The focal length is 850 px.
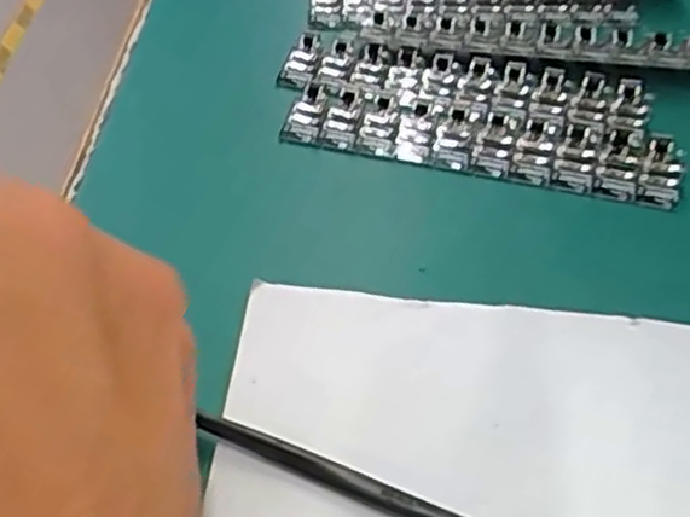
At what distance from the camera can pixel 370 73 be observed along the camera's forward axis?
271 millimetres

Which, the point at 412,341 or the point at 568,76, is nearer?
the point at 412,341

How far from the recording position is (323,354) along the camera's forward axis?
216 millimetres

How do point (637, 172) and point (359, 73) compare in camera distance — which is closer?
point (637, 172)

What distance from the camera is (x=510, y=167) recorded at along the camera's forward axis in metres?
0.242

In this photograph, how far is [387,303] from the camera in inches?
8.04

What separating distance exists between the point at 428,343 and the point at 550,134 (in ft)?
0.254

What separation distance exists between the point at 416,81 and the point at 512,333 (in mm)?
99

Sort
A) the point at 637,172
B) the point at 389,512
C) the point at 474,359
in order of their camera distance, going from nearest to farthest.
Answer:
the point at 389,512 → the point at 474,359 → the point at 637,172

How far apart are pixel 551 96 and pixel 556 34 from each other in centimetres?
3.0

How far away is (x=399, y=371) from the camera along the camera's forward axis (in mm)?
216

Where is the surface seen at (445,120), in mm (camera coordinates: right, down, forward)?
(29, -40, 251)

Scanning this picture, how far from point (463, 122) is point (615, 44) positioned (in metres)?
0.064

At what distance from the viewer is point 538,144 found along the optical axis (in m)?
0.245

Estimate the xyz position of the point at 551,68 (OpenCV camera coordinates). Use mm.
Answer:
(63, -58, 264)

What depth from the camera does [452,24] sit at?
0.285 metres

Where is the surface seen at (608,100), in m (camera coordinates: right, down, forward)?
(0.077, -0.047, 0.257)

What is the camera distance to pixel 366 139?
251 mm

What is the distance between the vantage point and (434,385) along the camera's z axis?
0.711 feet

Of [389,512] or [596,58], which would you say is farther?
[596,58]

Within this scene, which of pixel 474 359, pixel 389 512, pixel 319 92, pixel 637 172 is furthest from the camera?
pixel 319 92
